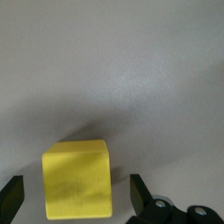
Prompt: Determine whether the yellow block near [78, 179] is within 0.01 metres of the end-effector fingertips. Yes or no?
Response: No.

